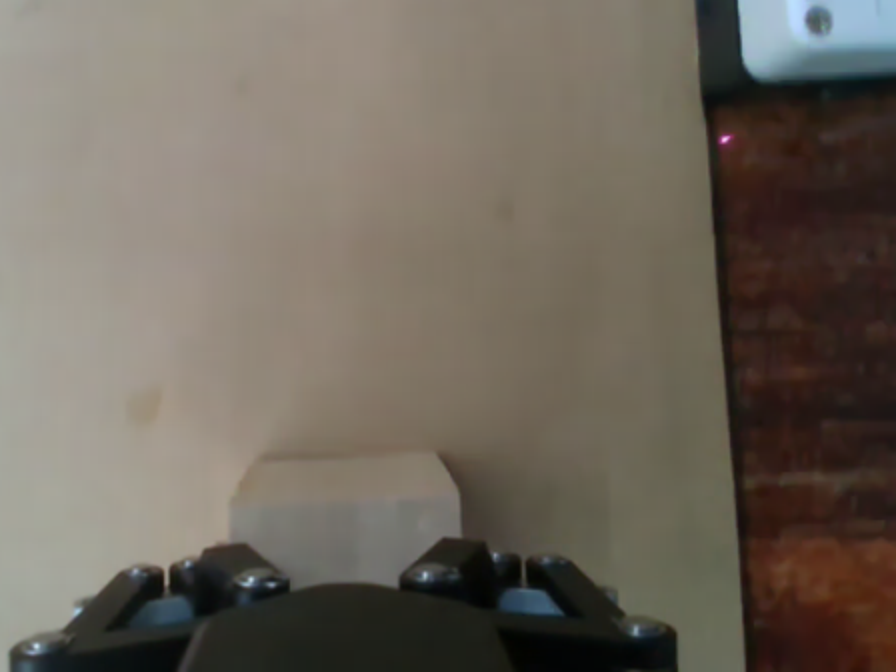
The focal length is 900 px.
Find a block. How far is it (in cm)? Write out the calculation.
Location: (343, 519)
Opposite edges: (230, 528), (458, 516)
Span in pixels = sqrt((458 - 230)^2 + (528 - 516)^2) = 228 px
Physical span: about 5.0 cm
Distance from the camera = focal length * physical span / span in pixels = 900 * 5.0 / 228 = 19.7 cm
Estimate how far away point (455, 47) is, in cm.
29.0
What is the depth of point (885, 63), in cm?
27.3
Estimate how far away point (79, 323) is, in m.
0.289
